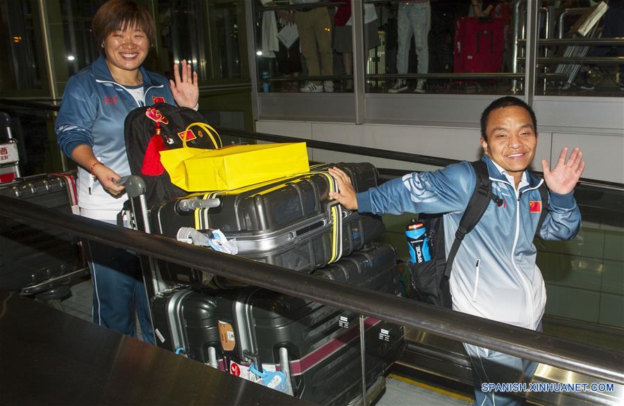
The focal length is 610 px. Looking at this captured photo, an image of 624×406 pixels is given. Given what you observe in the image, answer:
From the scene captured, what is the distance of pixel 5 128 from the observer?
430 cm

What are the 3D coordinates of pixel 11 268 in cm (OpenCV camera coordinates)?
(-177, 39, 358)

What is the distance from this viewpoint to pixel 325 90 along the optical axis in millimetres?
7746

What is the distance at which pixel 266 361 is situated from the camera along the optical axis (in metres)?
2.42

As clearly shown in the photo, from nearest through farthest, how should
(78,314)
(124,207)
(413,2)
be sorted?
(124,207) → (78,314) → (413,2)

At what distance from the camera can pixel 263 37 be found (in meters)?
8.20

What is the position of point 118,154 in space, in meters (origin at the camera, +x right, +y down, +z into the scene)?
(-0.90, -0.22, 2.81)

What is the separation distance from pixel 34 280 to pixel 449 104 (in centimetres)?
454

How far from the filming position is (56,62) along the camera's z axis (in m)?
8.00

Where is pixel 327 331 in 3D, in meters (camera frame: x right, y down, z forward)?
(0.06, 0.51, 2.39)

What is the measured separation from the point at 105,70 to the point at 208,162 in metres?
0.80

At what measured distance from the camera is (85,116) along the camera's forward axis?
8.90ft

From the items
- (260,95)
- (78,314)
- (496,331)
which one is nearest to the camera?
(496,331)

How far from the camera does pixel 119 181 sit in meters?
2.53

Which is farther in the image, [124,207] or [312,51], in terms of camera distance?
[312,51]

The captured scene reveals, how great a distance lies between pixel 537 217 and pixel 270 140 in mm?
2805

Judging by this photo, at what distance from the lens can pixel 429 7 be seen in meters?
6.97

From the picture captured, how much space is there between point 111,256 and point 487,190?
5.74 feet

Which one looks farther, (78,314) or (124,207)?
(78,314)

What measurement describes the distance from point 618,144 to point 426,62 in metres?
2.48

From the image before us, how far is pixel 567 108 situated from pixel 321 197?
4.13m

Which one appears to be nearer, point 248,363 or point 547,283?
point 248,363

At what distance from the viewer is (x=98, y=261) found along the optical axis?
2.89 metres
